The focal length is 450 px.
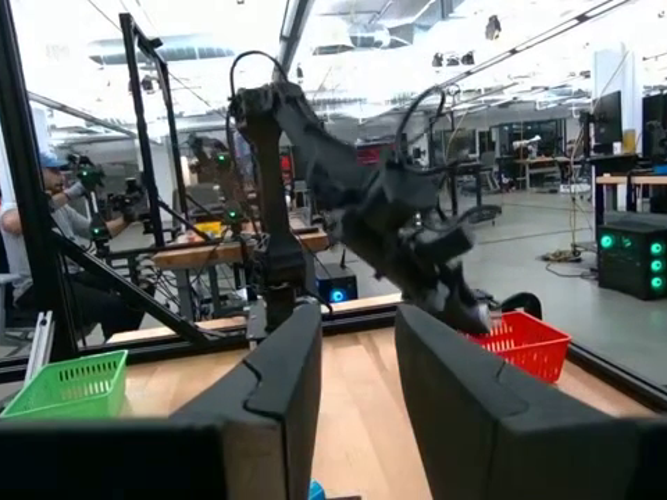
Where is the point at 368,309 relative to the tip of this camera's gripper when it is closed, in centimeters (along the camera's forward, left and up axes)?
(72.5, -5.7, -9.1)

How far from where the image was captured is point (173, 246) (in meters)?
2.082

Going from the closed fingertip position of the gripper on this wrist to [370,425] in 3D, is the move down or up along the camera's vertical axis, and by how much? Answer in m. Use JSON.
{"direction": "down", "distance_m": 0.173}

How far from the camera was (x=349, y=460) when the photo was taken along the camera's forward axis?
0.437m

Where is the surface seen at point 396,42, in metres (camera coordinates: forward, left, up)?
(5.029, -0.705, 2.324)

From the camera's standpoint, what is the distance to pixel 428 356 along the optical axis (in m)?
0.081

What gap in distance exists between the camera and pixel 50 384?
591 mm

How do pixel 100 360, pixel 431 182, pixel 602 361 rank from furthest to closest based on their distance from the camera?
pixel 100 360 > pixel 602 361 > pixel 431 182

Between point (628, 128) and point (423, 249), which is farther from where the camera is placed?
point (628, 128)

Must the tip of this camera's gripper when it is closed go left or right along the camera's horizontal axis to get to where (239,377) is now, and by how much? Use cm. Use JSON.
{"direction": "left", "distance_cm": 2.2}

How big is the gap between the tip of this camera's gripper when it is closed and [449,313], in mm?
420

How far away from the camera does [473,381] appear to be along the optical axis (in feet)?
0.223

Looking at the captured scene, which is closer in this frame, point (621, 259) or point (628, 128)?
point (621, 259)

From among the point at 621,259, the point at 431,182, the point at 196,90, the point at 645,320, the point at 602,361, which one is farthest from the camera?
the point at 196,90

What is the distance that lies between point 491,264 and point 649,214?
1.287 metres

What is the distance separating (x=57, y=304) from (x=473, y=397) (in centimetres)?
78.8

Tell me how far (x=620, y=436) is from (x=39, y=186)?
0.804 meters

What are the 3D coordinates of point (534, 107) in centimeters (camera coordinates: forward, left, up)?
(528.6, -233.9, 166.2)

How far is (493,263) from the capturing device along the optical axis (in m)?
4.215

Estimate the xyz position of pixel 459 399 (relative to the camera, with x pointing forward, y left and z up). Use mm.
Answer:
(68, -19, -22)

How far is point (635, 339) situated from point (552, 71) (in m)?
3.696

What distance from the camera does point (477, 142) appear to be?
17.566 feet

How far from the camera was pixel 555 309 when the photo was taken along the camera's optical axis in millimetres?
3023

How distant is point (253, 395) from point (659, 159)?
13.368 ft

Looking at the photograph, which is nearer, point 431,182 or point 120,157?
point 431,182

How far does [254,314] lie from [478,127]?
5.132 meters

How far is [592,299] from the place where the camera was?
3130 millimetres
